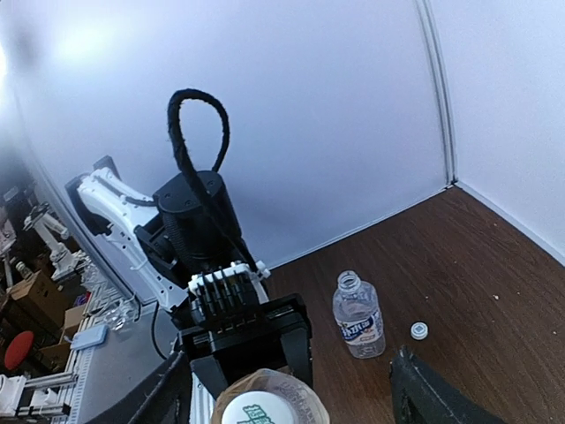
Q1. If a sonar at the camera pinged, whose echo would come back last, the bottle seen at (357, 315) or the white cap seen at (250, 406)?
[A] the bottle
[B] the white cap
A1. A

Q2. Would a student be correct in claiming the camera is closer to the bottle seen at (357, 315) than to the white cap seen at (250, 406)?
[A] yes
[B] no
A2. B

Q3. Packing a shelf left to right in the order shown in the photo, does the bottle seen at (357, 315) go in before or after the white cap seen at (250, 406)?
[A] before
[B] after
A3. B

